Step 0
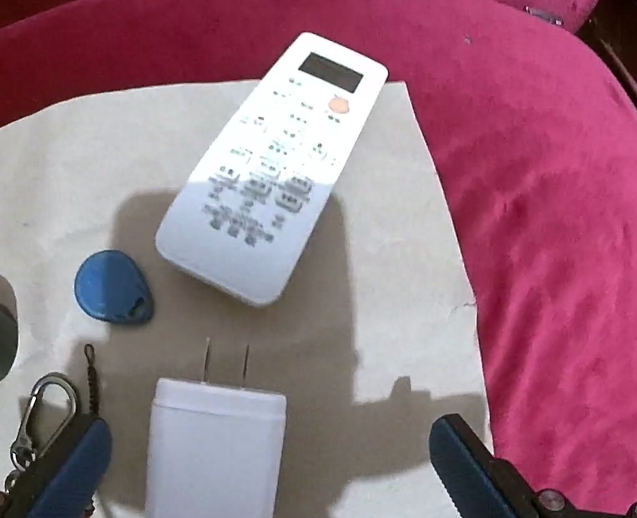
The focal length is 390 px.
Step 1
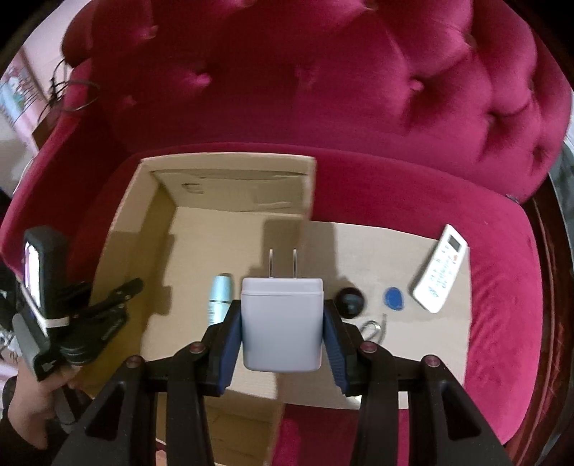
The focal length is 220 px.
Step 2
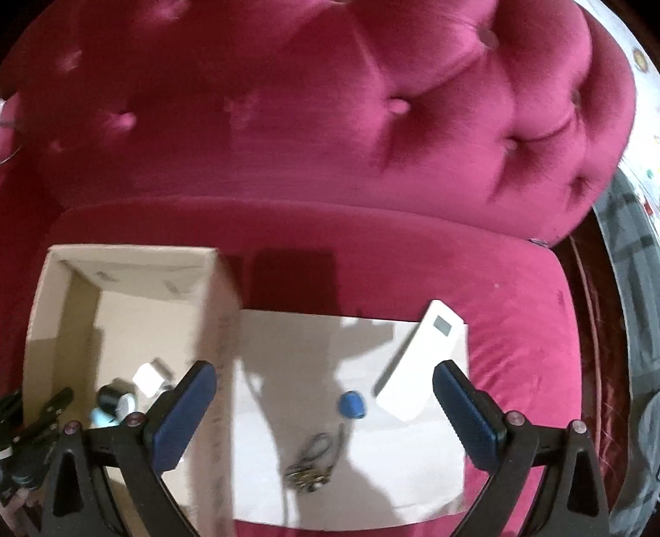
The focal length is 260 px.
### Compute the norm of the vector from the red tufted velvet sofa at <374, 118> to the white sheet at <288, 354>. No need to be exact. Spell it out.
Twenty-eight centimetres

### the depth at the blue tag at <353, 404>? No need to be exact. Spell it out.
Twenty-four centimetres

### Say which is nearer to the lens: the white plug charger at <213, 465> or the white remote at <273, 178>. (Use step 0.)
The white plug charger

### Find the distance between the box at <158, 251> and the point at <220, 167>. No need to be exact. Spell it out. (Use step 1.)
Sixteen centimetres

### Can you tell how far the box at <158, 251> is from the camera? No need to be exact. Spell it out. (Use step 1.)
Twenty-nine centimetres

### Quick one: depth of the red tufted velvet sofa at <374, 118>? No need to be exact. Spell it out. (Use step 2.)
Twenty-seven centimetres

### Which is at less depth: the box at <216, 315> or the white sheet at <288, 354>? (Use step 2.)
The box

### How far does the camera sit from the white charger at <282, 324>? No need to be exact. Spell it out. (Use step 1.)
Ten centimetres

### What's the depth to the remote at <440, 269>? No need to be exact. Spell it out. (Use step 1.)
Twenty-four centimetres

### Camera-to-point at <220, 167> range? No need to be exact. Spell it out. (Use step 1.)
Twenty-three centimetres

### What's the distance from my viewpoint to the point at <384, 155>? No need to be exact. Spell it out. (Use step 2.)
Thirty centimetres

